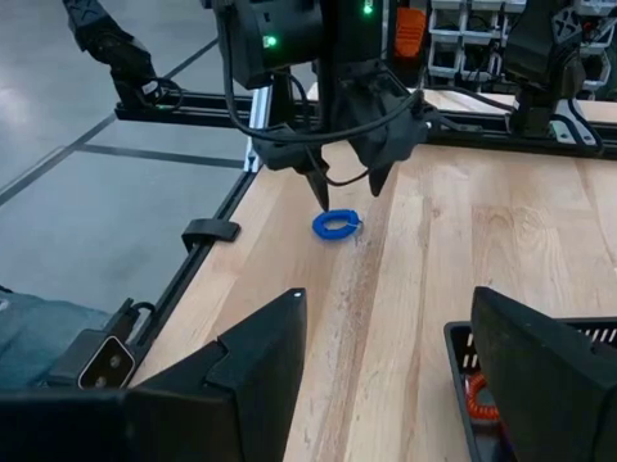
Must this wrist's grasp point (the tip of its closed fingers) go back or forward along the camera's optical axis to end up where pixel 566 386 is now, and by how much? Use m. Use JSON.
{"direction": "back", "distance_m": 0.045}

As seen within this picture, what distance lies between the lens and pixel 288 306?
3.62 inches

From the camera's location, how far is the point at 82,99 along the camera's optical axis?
9.308 feet

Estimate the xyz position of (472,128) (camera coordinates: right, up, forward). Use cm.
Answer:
(23.1, 14.4, 56.7)

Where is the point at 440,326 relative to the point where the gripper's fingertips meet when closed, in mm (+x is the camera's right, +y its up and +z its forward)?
(97, -67, 254)

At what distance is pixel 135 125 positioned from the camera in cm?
252.2

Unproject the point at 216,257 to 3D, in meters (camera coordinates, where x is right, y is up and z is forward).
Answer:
(-0.096, -0.028, 0.453)

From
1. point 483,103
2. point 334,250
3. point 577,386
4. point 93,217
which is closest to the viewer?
point 577,386

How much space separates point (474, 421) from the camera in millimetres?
295

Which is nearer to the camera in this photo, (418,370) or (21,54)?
(418,370)

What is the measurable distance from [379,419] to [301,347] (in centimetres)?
24.7

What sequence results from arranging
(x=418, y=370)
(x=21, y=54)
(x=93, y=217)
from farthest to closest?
(x=21, y=54) > (x=93, y=217) > (x=418, y=370)

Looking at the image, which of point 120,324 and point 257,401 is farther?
point 120,324

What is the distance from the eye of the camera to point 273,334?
0.254 ft

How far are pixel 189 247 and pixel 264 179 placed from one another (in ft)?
0.439

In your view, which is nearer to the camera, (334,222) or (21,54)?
(334,222)

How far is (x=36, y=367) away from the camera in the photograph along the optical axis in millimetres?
646

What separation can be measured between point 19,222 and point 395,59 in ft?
6.833

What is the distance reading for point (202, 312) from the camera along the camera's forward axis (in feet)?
1.313

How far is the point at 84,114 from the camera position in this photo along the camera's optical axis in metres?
2.664

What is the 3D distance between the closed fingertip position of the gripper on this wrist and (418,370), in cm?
25.5

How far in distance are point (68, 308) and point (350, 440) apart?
0.605 m

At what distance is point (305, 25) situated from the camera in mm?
302

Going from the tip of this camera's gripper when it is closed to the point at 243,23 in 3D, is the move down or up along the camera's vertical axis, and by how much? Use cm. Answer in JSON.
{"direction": "up", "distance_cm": 15.8}

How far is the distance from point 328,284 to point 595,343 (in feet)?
1.134

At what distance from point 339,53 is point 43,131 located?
273.1 cm

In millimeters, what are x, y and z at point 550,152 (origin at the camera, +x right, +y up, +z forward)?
(332, 109, 540)
